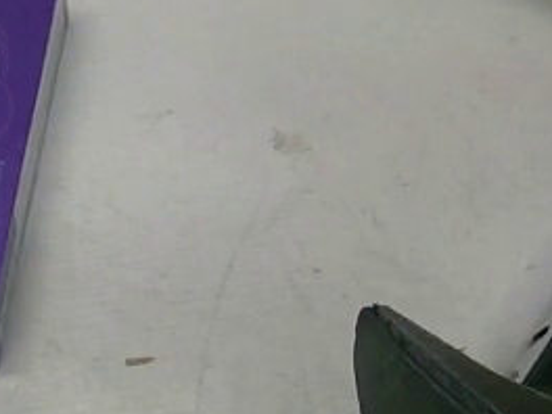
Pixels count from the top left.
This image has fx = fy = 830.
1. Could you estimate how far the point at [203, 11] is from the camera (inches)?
The point at [203, 11] sits about 17.0 inches away.
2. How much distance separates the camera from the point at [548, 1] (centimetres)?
It's roughly 46.9 centimetres from the lens.
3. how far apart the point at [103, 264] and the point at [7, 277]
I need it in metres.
My estimate is 0.052 metres.
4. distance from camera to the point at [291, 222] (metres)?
0.386 metres or so.
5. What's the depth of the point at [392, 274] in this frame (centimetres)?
Close to 38.2 centimetres.
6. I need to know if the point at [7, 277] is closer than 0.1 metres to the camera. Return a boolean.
false
